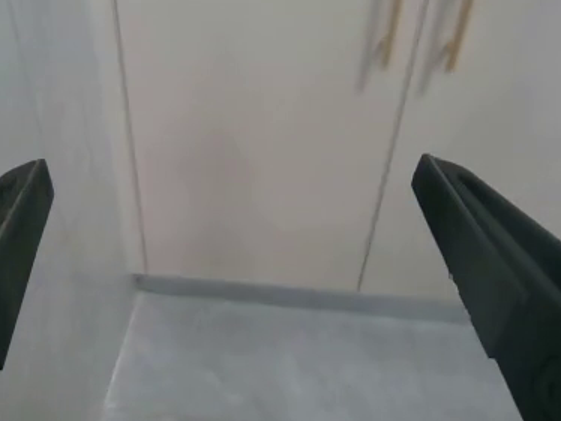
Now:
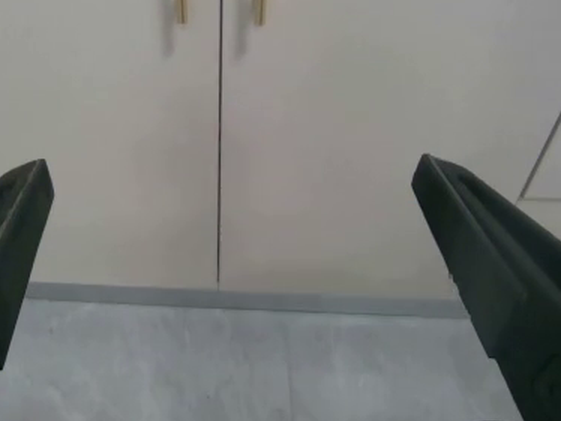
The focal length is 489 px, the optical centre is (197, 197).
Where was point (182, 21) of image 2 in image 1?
[383, 66]
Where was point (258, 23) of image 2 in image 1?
[448, 70]
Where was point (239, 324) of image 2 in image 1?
[366, 325]
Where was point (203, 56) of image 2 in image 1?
[390, 91]
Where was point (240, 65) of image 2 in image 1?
[420, 99]
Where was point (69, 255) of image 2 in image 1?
[232, 257]
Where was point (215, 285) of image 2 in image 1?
[356, 288]
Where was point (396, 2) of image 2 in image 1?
out of view
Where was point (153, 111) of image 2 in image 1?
[337, 135]
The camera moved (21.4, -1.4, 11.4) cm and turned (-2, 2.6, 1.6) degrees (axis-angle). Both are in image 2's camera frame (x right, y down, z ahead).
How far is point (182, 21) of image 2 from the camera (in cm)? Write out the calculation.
In image 1: (383, 66)
Lens distortion: small
With the camera's turn undone = (383, 66) rotated by (2, -2.6, -1.6) degrees = (356, 45)
Shift in x = 356 − 182 = 174 px
Pixels from centre = 356 − 197 = 159 px
Depth = (focal length × move right − pixels from centre × move ahead) / shift = (489 × 21.4 − 159 × 11.4) / 174 = (10464.6 − 1812.6) / 174 = 8652 / 174 = 49.7 cm
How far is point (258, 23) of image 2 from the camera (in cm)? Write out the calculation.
In image 1: (448, 70)
Lens distortion: small
With the camera's turn undone = (448, 70) rotated by (2, -2.6, -1.6) degrees = (419, 48)
Shift in x = 419 − 258 = 161 px
Pixels from centre = 419 − 197 = 222 px
Depth = (focal length × move right − pixels from centre × move ahead) / shift = (489 × 21.4 − 222 × 11.4) / 161 = (10464.6 − 2530.8) / 161 = 7933.8 / 161 = 49.3 cm
